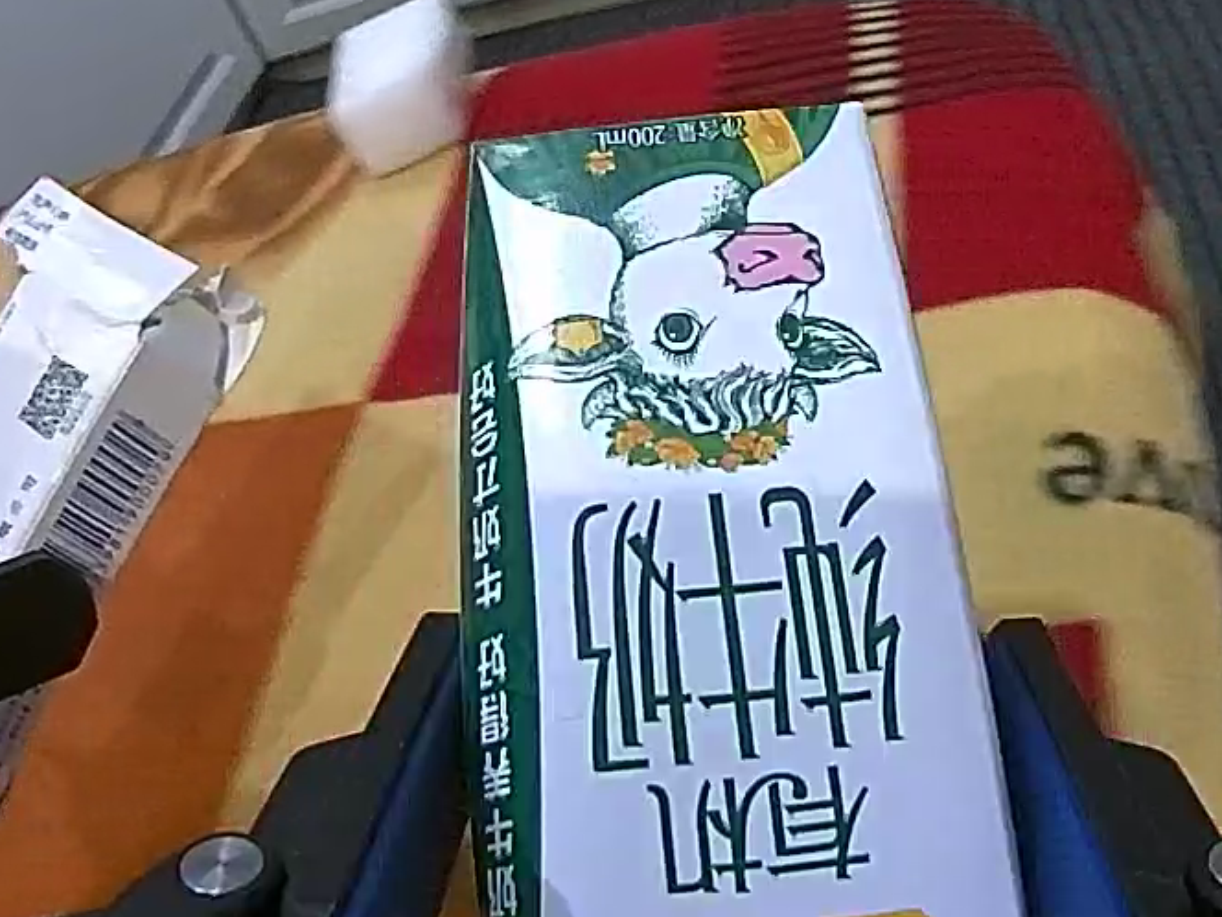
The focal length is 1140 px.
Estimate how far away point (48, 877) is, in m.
0.21
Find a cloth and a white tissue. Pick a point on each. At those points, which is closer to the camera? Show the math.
Cloth: at (276, 584), depth ≈ 25.6 cm
White tissue: at (400, 69), depth ≈ 34.3 cm
Depths: 25.6 < 34.3
Answer: cloth
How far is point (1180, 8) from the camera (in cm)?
115.3
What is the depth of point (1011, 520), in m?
0.22
